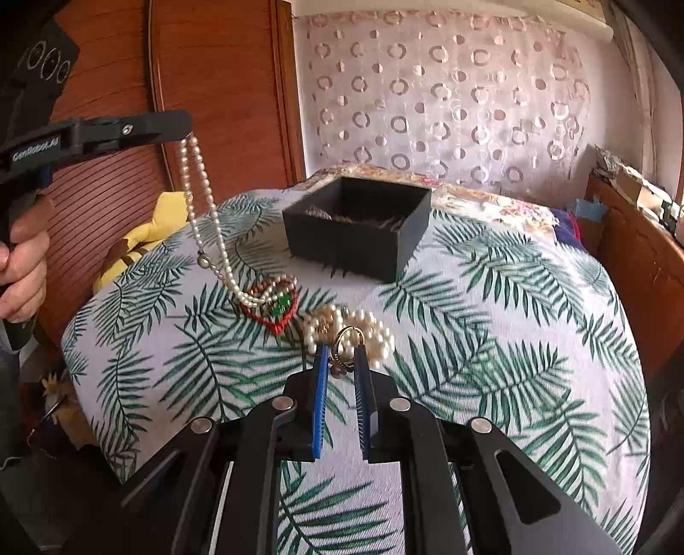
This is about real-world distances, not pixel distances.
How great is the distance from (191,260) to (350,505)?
1.087ft

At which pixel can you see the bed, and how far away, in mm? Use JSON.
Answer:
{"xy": [492, 325], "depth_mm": 198}

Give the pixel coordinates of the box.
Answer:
[357,222]

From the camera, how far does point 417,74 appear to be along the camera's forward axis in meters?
1.41

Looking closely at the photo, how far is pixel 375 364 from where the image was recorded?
7.02 inches

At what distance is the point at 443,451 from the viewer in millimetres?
57

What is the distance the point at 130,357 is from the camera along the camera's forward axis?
19.0cm

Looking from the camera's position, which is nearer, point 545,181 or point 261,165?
point 261,165

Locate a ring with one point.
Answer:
(349,337)

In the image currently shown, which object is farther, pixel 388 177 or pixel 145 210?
pixel 388 177

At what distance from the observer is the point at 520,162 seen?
1469 mm

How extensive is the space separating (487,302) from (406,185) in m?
0.17

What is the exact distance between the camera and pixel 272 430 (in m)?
0.07

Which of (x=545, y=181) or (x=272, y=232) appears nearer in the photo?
(x=272, y=232)

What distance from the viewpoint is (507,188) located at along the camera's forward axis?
1.65 metres

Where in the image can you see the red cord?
(274, 310)

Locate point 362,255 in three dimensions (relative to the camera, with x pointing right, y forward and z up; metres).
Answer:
(0.020, 0.244, 0.031)

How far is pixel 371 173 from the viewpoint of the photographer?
1.38 metres

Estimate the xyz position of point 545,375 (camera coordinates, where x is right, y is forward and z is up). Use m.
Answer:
(0.159, 0.151, -0.068)

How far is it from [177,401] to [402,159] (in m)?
2.19

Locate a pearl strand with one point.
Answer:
(201, 192)

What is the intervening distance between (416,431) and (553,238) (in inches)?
47.41
